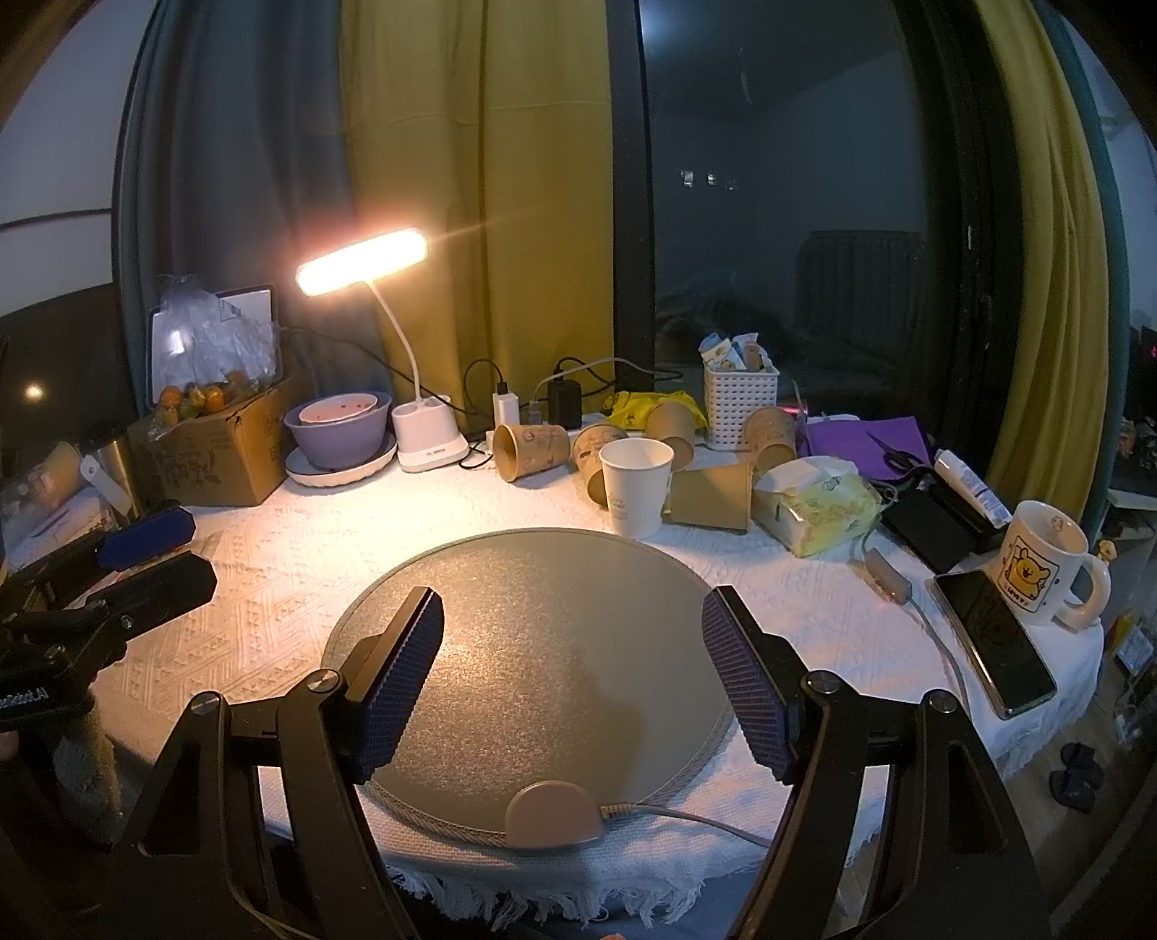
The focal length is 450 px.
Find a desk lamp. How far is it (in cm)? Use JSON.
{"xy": [427, 432], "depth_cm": 61.5}
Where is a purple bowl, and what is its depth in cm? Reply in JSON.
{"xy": [335, 445], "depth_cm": 53.2}
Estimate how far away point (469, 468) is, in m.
0.590
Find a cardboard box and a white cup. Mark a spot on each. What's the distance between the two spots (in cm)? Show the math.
Cardboard box: at (226, 458), depth: about 45.0 cm
White cup: at (636, 465), depth: about 42.7 cm
Offset in the image plane: about 51.0 cm
Depth offset = 45.0 - 42.7 = 2.3 cm
Straight-line distance = sqrt(offset in the image plane^2 + depth offset^2) = sqrt(51.0^2 + 2.3^2) = 51.1 cm
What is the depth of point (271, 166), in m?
0.449
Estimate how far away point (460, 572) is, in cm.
38.7
